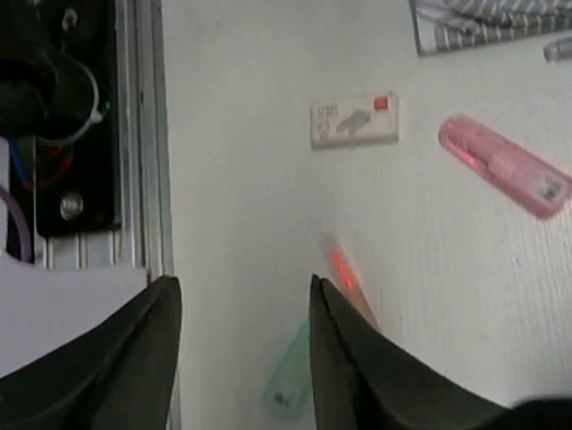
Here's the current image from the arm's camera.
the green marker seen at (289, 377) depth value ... 38cm
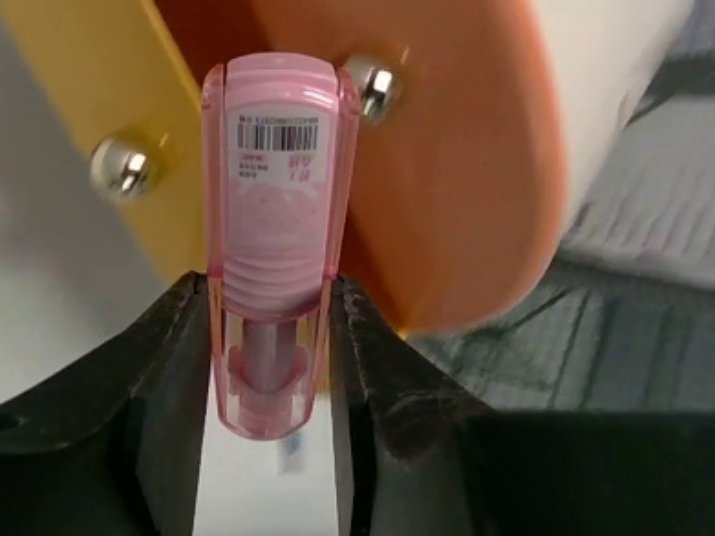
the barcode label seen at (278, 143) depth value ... 12cm
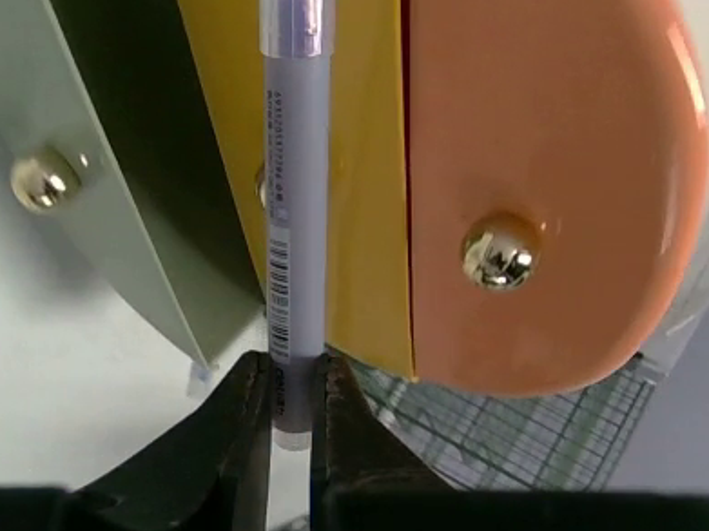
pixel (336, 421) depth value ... 10cm
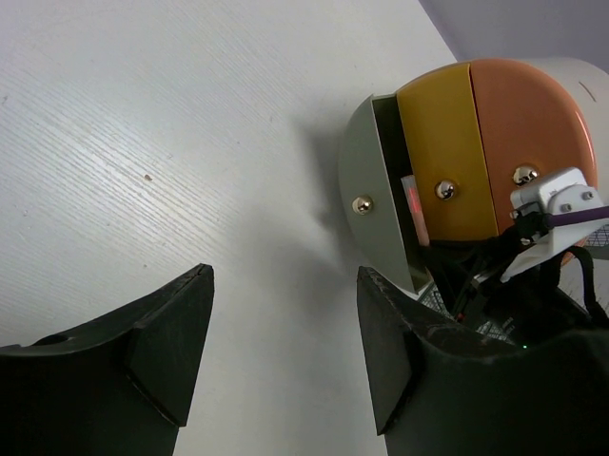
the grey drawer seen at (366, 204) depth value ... 41cm
